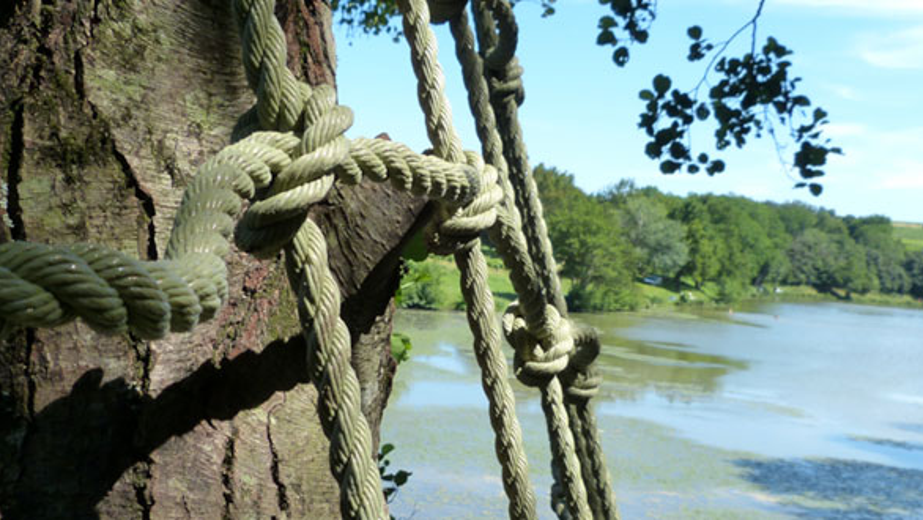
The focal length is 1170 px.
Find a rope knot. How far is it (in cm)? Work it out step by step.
Position in the image: (301, 175)
Edge pixels: (254, 254), (344, 106)
Apparent size = sqrt((344 - 254)^2 + (254 - 106)^2) = 173 px
True size ≈ 8.0 cm
Distance = focal length * true size / apparent size = 1170 * 8.0 / 173 = 54.1 cm
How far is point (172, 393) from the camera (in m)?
0.55
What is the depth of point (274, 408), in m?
0.56
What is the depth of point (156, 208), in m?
0.55
